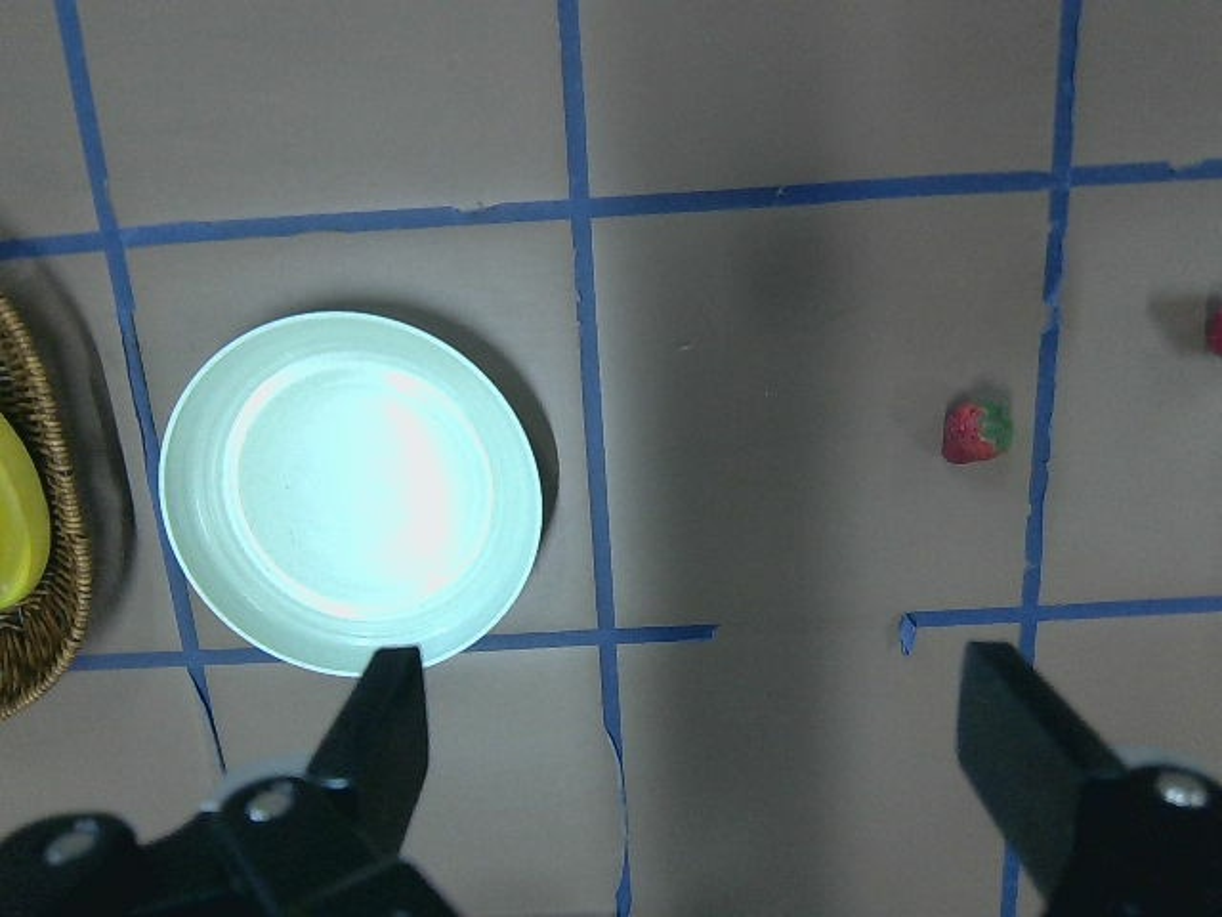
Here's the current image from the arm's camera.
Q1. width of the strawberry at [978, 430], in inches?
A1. 1.3

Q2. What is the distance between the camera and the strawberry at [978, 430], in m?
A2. 0.445

